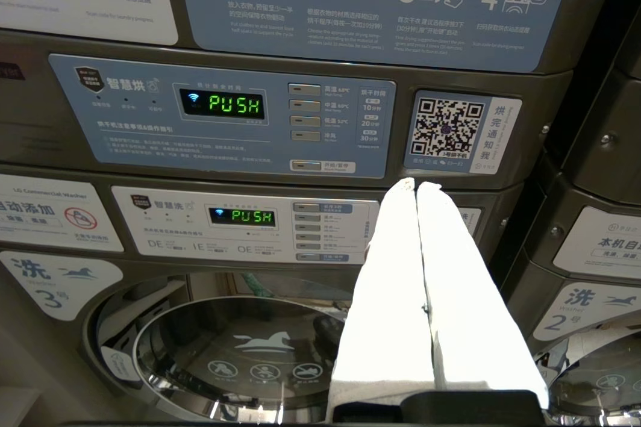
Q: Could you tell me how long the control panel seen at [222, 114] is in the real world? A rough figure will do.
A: Best guess, 11 inches.
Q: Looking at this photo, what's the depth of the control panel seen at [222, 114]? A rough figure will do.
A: About 14 inches from the camera.
